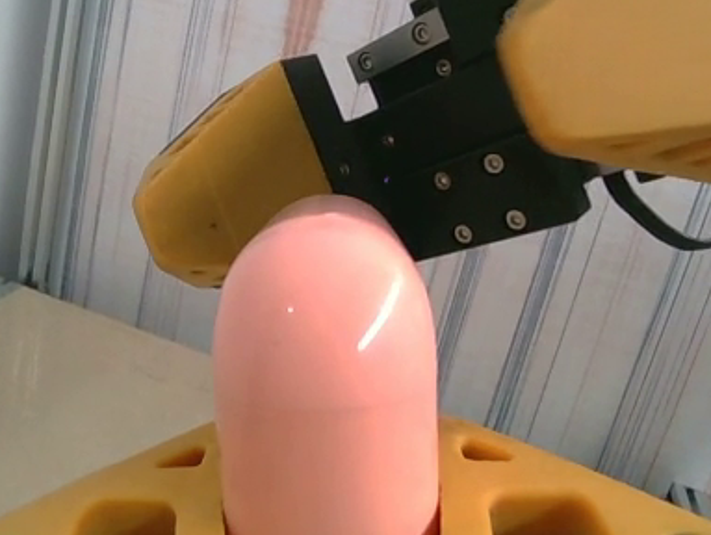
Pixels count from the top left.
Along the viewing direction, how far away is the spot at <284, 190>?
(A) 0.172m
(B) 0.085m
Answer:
A
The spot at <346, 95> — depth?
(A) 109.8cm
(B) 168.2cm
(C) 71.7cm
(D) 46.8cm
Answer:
C
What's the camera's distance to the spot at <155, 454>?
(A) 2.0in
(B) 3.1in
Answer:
B
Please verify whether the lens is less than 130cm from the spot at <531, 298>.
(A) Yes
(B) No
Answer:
A
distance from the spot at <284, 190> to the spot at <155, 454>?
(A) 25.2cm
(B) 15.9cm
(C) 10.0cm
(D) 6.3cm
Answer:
C
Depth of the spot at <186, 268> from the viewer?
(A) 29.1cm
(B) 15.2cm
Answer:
B
